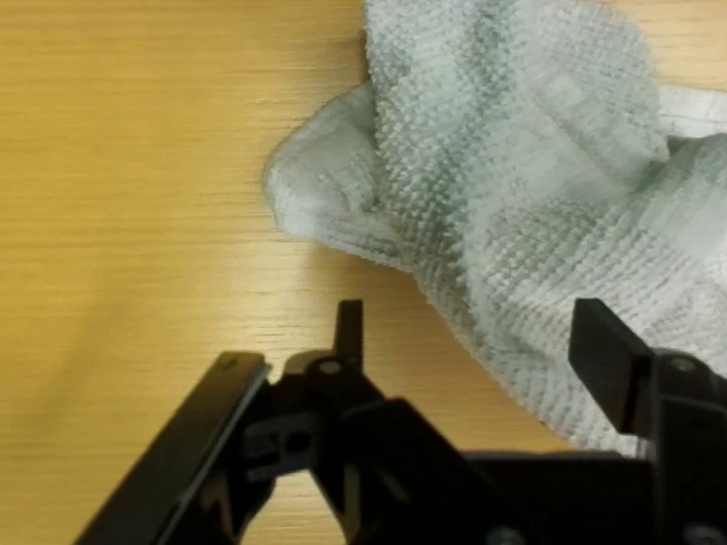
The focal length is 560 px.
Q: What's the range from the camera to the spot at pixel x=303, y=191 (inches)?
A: Around 9.9 in
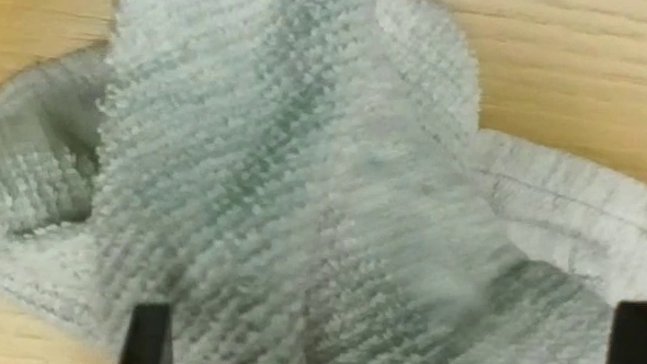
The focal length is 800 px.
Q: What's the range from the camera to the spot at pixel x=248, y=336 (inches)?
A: Around 7.5 in
